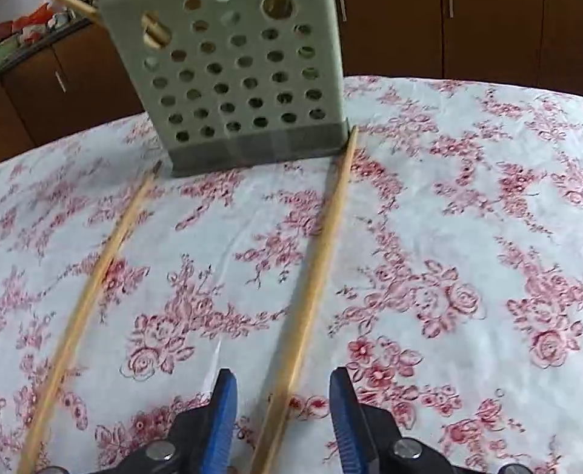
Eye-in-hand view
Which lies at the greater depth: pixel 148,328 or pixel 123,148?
Pixel 123,148.

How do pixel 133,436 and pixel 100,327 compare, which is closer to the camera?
Pixel 133,436.

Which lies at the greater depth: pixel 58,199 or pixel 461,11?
Pixel 461,11.

